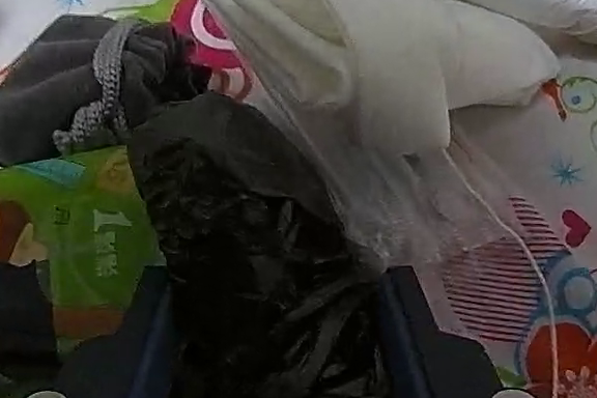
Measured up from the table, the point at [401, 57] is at 5.1 cm.
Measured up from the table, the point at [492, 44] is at 3.4 cm.
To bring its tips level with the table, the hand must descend 1.9 cm.
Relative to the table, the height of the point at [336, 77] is 5.2 cm.
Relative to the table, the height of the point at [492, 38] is 3.4 cm.
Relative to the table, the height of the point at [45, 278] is 2.6 cm.
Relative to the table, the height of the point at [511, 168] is 0.0 cm.
